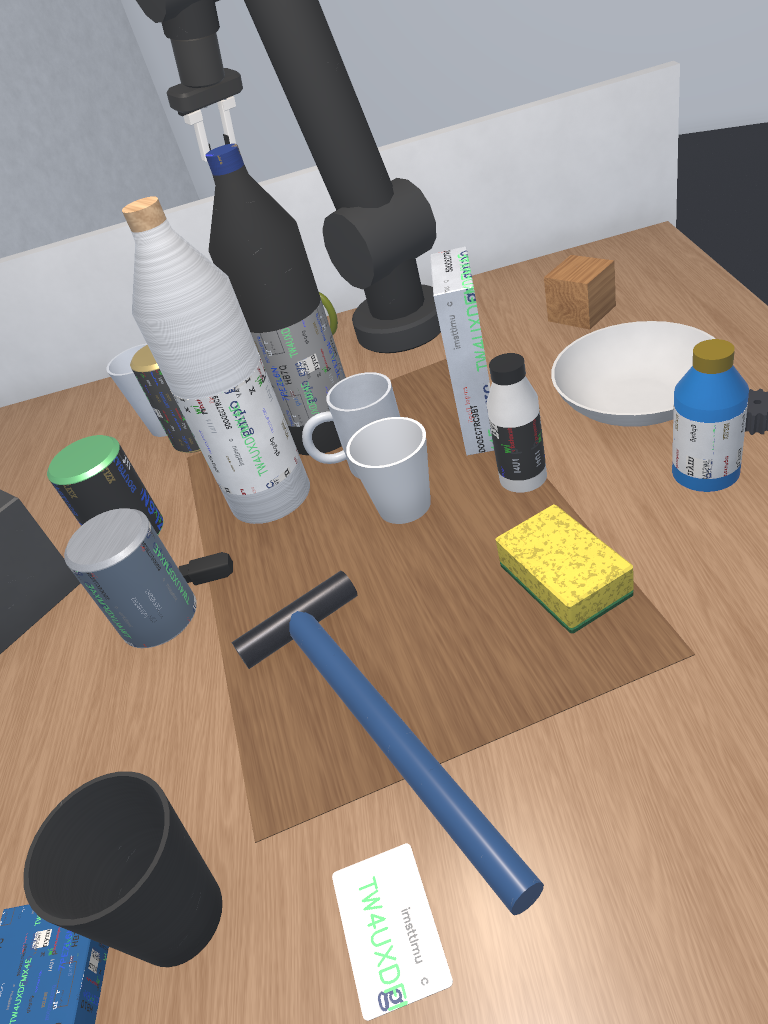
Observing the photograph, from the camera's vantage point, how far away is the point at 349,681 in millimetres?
553

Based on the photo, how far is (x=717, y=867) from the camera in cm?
42.8

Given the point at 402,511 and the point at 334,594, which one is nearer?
the point at 334,594

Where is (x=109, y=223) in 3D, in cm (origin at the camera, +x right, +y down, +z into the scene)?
(-136.8, -143.8, 369.0)

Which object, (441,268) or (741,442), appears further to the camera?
(441,268)

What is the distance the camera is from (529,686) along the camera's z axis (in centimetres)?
54.3

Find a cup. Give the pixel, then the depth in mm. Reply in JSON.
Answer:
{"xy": [110, 862], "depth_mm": 465}

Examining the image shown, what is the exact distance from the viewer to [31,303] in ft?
3.311

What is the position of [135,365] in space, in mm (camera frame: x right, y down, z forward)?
(-273, -161, 814)

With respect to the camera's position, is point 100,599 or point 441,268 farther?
point 441,268

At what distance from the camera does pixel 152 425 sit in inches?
36.15

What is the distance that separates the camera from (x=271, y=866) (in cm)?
49.1

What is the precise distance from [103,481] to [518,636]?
41.6 centimetres

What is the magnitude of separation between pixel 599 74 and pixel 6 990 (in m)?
3.817

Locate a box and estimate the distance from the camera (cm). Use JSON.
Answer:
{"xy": [463, 345], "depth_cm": 67.3}

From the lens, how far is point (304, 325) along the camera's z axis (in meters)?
0.727

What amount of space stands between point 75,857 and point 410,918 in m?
0.204

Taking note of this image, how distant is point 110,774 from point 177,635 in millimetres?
233

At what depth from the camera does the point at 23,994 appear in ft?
1.456
